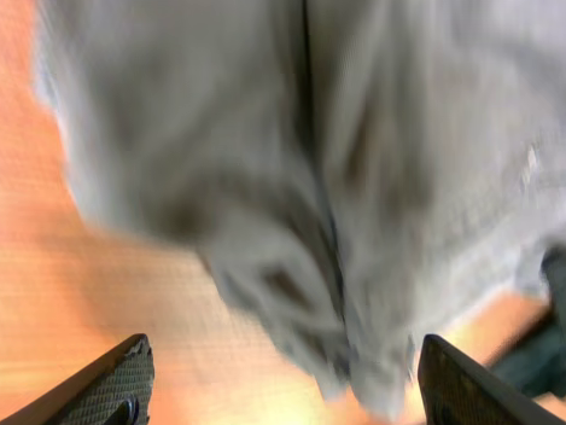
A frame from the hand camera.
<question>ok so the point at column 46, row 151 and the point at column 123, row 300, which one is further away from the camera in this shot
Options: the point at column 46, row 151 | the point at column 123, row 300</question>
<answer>the point at column 123, row 300</answer>
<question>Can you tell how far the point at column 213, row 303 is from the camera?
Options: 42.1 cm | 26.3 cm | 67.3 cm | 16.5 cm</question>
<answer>16.5 cm</answer>
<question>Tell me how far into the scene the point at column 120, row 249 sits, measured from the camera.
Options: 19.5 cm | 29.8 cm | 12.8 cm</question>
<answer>12.8 cm</answer>
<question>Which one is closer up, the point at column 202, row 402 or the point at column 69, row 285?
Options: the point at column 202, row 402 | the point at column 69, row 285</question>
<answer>the point at column 69, row 285</answer>
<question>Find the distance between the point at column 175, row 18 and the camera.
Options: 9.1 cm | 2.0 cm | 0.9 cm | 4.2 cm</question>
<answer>9.1 cm</answer>
